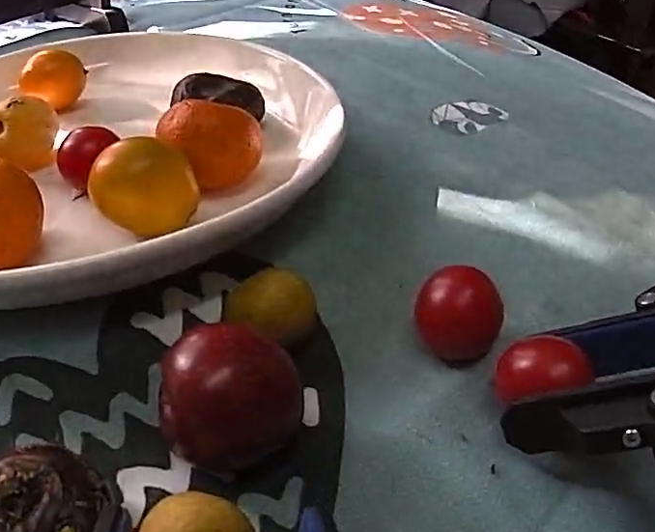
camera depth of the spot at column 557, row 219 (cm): 26.3
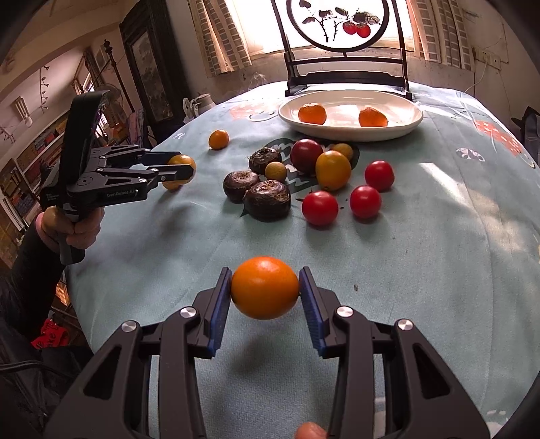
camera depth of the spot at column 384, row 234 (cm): 14.9
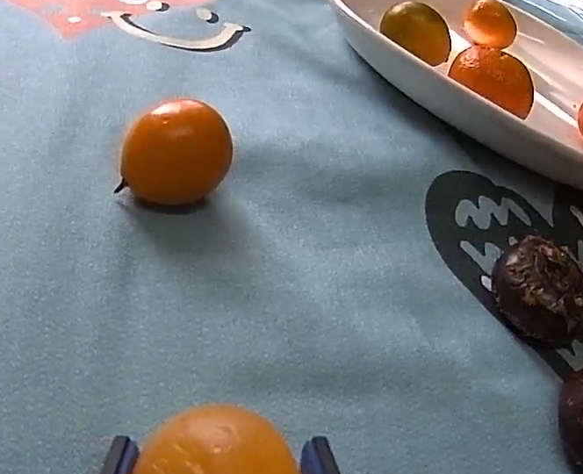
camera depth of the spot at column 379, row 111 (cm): 25.7
